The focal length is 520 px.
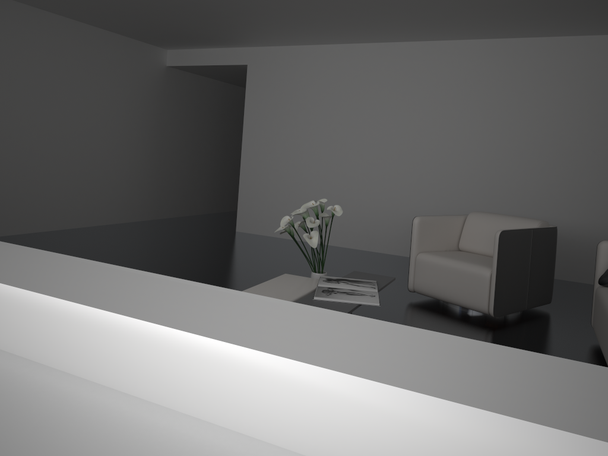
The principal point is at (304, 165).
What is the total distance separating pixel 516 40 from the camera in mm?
5591

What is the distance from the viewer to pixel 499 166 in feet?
18.5

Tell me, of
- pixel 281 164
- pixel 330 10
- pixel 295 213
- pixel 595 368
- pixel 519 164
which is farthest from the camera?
pixel 281 164

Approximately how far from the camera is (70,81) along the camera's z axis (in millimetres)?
6217

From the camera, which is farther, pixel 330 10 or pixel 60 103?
pixel 60 103

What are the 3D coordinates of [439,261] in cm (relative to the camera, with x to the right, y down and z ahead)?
(103, 73, 395)

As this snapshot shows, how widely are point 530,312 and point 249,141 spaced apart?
4.16 metres

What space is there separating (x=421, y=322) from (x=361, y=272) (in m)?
0.54

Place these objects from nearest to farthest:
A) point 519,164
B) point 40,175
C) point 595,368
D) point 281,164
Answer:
point 595,368, point 519,164, point 40,175, point 281,164

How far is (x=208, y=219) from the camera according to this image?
807cm

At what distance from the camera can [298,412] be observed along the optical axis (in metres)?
0.34

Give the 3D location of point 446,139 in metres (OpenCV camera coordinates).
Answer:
(1.60, -0.29, 5.89)

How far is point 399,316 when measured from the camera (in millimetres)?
3660

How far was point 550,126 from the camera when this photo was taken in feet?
17.8

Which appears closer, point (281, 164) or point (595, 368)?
point (595, 368)

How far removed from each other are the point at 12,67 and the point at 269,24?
9.10 feet

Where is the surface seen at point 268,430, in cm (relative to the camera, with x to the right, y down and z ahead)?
(-2, 18, 35)

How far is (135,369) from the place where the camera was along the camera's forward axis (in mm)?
407

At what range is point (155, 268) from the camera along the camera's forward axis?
4.61 m

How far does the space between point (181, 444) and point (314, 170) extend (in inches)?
246

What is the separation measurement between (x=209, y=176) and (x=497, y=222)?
218 inches

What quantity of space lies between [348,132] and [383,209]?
1.04 meters
